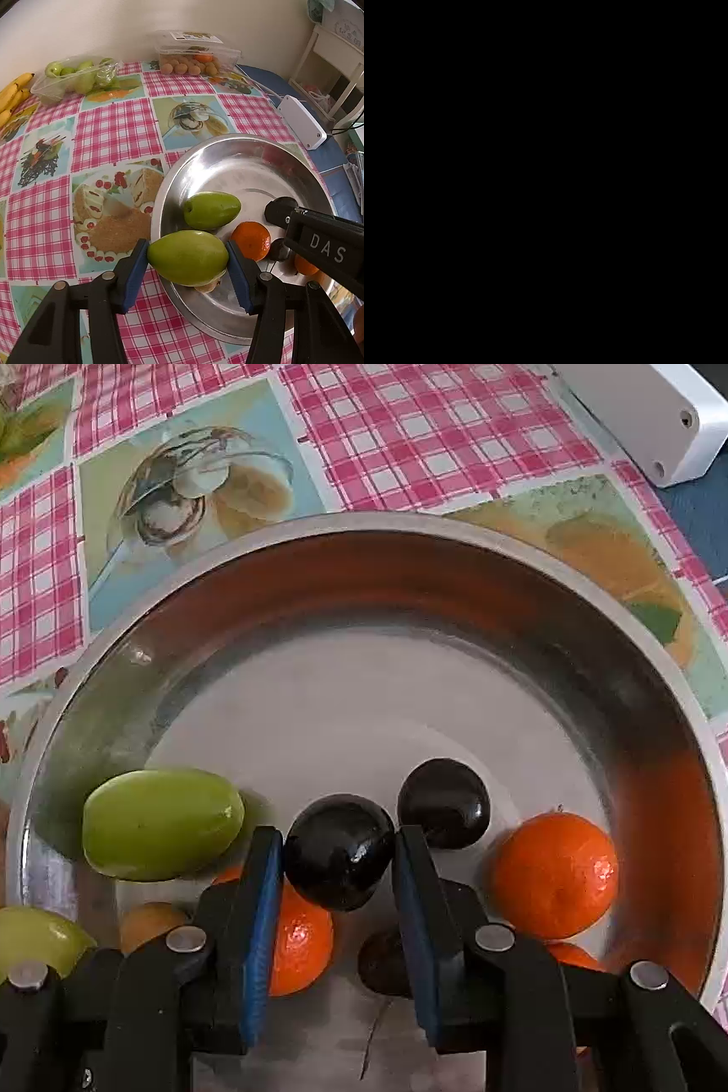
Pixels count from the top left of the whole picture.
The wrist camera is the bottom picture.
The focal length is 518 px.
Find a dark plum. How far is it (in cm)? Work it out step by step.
Position in the image: (444, 802)
Endpoints: (409, 775), (484, 834)
Apparent size = √((484 − 409)² + (834 − 775)²) = 95 px
Actual size ≈ 2.8 cm
Depth = focal length × actual size ÷ apparent size = 518 × 2.8 ÷ 95 = 15.3 cm
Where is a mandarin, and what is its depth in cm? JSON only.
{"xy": [556, 872], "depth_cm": 12.2}
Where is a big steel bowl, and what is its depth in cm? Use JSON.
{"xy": [504, 552], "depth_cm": 14.9}
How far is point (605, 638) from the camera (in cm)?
14.0
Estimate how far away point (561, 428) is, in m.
0.20
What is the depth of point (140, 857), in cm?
14.5
